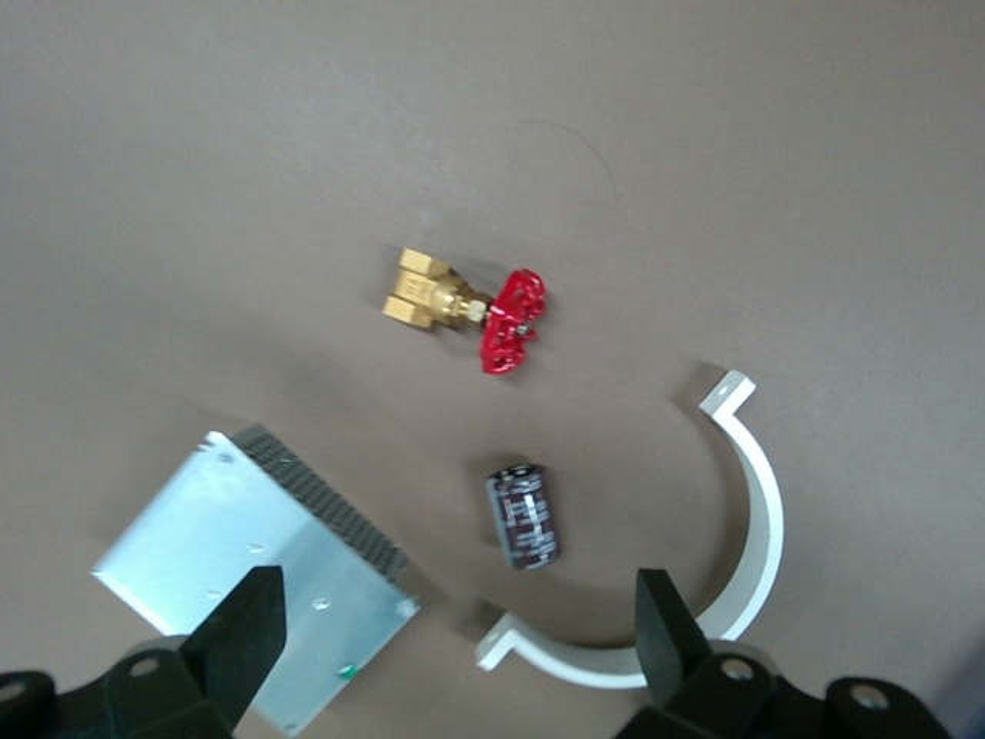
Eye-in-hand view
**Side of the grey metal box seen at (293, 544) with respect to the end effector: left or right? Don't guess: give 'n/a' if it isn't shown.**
Left!

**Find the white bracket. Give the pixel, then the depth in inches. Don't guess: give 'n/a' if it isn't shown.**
(754, 508), 12.2 inches

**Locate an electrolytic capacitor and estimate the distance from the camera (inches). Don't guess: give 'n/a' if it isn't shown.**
(524, 514), 11.7 inches

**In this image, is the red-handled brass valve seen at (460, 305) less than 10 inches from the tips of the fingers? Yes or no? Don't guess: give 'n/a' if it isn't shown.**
Yes.

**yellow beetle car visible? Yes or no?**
No.

